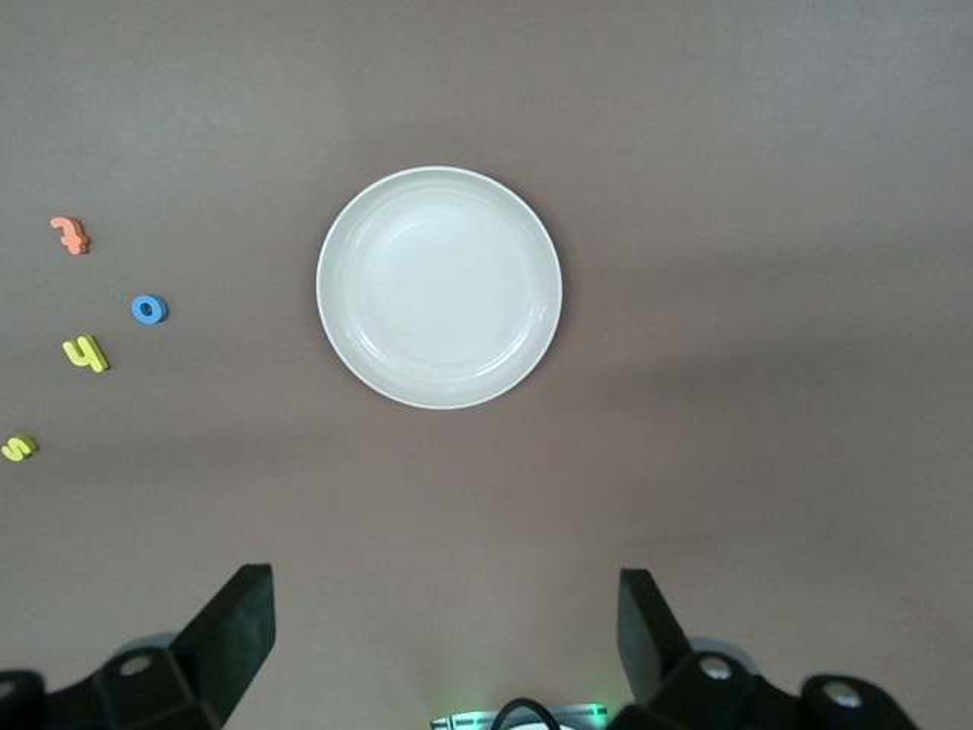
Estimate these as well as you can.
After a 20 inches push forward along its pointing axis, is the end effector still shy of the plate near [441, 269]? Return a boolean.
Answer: False
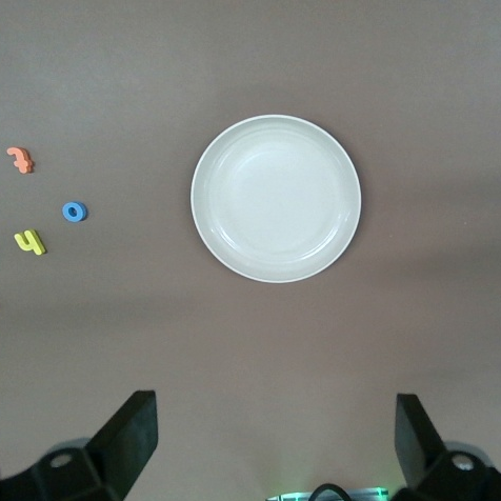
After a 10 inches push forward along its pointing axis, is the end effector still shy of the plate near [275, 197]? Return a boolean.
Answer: True
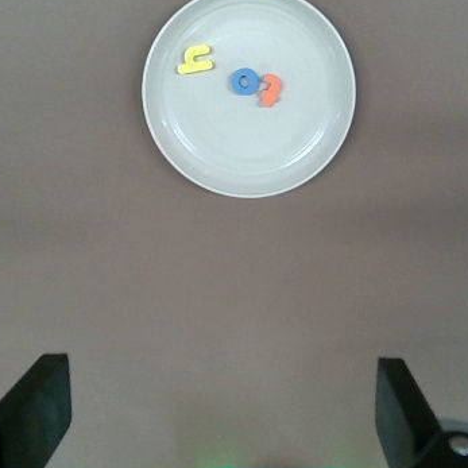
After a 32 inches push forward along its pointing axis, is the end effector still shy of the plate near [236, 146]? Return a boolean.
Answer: False
